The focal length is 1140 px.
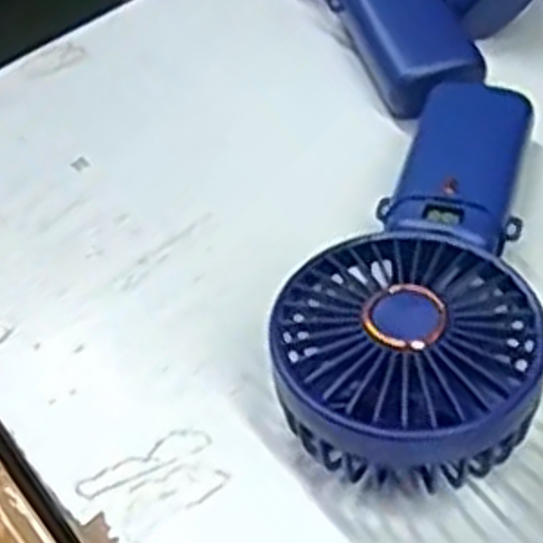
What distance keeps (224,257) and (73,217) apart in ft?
0.23

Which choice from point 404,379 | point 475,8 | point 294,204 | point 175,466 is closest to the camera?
point 404,379

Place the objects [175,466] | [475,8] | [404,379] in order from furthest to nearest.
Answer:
[475,8]
[175,466]
[404,379]

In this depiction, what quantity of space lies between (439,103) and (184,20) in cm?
16.0

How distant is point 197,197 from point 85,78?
0.11m

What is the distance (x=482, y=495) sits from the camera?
1.234 feet

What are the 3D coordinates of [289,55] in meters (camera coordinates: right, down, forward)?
(0.009, -0.102, 0.530)

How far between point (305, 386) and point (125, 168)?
0.18 meters

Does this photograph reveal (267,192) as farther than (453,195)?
Yes

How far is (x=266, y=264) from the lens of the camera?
0.45 m

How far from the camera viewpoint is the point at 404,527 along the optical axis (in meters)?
0.37

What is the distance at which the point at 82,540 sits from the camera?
1.251 ft

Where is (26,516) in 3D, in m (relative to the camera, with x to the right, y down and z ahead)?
(-0.089, 0.088, 0.417)

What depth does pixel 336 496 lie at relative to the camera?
38.2 cm

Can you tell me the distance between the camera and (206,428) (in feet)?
1.32

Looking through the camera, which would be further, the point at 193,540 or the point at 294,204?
the point at 294,204

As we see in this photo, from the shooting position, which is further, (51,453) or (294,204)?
(294,204)

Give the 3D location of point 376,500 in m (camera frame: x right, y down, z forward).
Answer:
(0.034, 0.074, 0.381)

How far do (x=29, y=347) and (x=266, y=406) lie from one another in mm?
97

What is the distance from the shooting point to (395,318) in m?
0.37

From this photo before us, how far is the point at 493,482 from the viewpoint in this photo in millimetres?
379

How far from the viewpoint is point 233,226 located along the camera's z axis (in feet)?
1.53

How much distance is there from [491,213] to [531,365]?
0.08m
